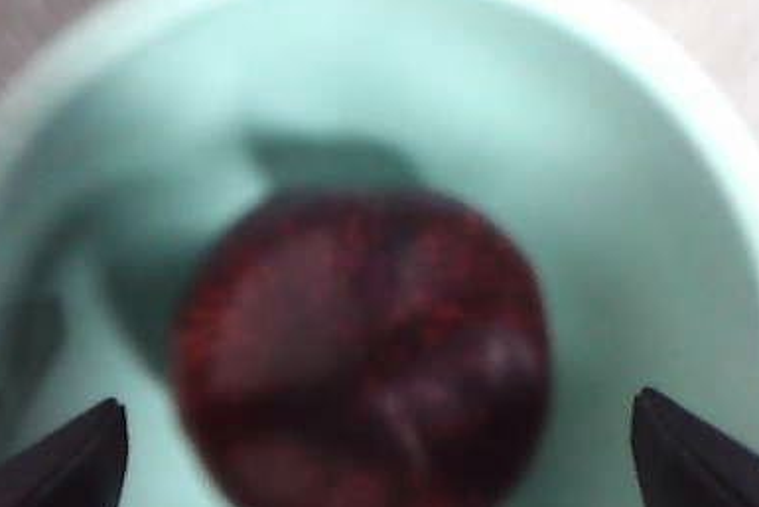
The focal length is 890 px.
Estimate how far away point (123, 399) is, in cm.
16.8
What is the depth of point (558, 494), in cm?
16.4
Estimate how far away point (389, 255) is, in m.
0.12
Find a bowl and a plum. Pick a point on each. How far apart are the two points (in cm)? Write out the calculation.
Bowl: pixel (726, 223), depth ≈ 13.1 cm
Plum: pixel (361, 371), depth ≈ 11.6 cm
Gap in the image plane ≈ 5.6 cm
Depth gap = 13.1 − 11.6 = 1.5 cm
Distance = √(gap in the image plane² + depth gap²) = √(5.6² + 1.5²) = 5.8 cm
